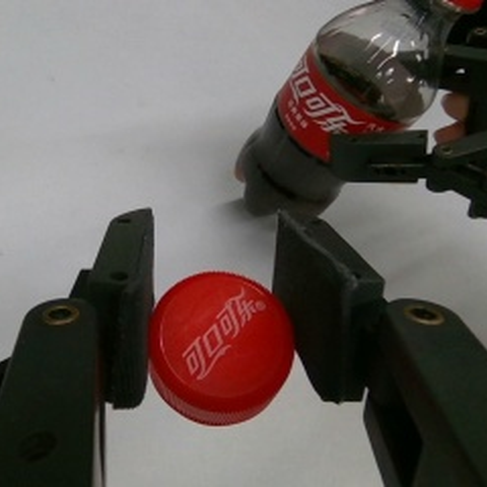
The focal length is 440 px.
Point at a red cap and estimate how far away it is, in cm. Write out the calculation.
Pixel: (222, 350)
Edge pixels: (222, 272), (222, 425)
Apparent size = 425 - 272 = 153 px
True size ≈ 3.1 cm
Depth = focal length · true size / apparent size = 440 · 3.1 / 153 = 8.9 cm
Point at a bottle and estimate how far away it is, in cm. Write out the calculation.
Pixel: (360, 88)
Edge pixels: (298, 61), (400, 129)
Apparent size = √((400 - 298)² + (129 - 61)²) = 123 px
True size ≈ 5.9 cm
Depth = focal length · true size / apparent size = 440 · 5.9 / 123 = 21.1 cm
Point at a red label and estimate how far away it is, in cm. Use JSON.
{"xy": [317, 114], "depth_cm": 21.3}
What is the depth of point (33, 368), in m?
0.06
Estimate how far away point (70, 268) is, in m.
0.24
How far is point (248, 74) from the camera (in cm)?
37.2
